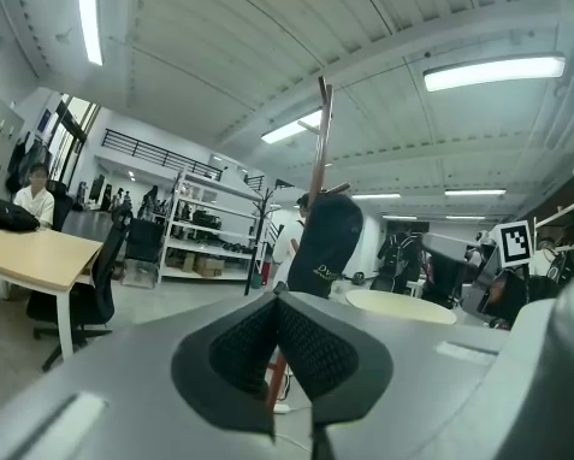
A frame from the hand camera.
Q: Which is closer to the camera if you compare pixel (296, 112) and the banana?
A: No banana in this image
Q: How much is the distance from pixel (247, 119) to the cap at pixel (325, 247)?
A: 2.77 m
